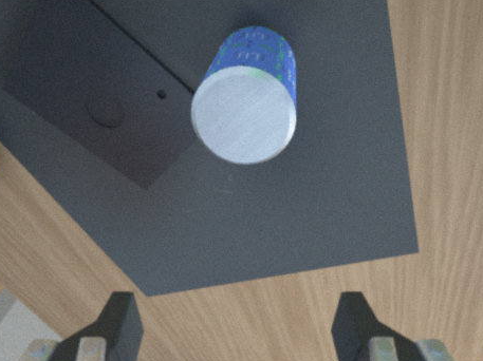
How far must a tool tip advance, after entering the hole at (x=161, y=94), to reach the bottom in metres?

0.006 m.

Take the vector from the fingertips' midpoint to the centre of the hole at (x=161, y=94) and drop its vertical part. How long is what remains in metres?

0.111 m.

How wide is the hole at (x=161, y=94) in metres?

0.010 m.

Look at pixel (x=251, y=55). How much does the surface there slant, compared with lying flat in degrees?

90 degrees.

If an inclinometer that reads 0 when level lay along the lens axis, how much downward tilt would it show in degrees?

53 degrees.

